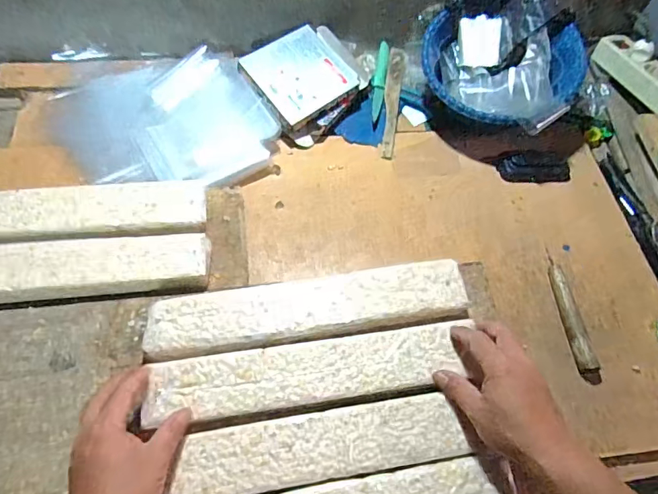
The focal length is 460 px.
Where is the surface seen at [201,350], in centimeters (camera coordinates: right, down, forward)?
(-13.8, 11.3, 50.6)

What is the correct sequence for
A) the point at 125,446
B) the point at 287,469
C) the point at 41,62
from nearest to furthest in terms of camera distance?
the point at 125,446, the point at 287,469, the point at 41,62

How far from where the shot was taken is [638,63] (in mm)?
787

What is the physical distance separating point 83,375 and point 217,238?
22.3 cm

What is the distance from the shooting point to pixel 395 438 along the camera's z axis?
1.547ft

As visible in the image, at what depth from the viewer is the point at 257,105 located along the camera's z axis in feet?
2.329

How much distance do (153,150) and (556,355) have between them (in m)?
0.623

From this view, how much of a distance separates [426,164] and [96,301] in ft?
1.687

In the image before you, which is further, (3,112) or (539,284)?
(3,112)

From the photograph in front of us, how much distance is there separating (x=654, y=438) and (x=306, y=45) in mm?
720

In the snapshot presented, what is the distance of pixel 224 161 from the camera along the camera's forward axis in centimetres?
67.6

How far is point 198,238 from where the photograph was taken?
581 mm

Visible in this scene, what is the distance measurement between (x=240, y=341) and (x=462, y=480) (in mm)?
266

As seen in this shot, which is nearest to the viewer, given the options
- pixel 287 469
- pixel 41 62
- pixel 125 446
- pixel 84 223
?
pixel 125 446

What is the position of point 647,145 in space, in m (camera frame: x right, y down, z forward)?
(0.513, -0.163, 0.748)

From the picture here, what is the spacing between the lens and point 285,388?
48.2 centimetres

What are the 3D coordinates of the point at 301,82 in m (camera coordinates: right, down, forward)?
(-0.042, -0.254, 0.720)

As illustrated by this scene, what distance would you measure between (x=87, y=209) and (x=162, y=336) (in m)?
0.209

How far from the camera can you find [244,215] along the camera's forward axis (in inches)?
25.84

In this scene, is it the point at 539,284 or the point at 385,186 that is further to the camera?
the point at 385,186

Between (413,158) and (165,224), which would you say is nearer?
(165,224)

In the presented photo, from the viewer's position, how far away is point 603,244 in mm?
663

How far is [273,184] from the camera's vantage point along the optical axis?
27.37 inches
